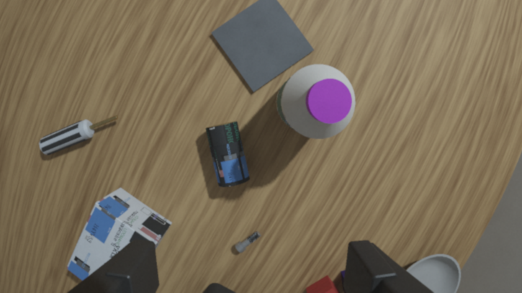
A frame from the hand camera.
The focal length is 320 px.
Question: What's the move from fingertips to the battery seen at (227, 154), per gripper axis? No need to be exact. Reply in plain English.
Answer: Approximately 2cm left, 1cm up and 19cm forward.

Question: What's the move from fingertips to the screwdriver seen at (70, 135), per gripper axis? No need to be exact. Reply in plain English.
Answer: Approximately 21cm left, 3cm up and 21cm forward.

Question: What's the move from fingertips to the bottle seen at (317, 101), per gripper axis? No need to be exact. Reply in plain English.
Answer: Approximately 4cm right, 6cm up and 10cm forward.

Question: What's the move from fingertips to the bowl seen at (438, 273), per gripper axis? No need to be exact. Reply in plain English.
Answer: Approximately 25cm right, 16cm down and 22cm forward.

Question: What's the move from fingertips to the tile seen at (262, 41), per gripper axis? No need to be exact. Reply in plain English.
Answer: Approximately 1cm right, 13cm up and 22cm forward.

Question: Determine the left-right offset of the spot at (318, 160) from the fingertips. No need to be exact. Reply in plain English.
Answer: 7cm right to line up with the spot at (318, 160).

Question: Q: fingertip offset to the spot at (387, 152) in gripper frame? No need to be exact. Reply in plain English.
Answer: 15cm right, 1cm up and 22cm forward from the fingertips.

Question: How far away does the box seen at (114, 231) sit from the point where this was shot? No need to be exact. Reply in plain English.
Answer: Somewhere near 28cm.

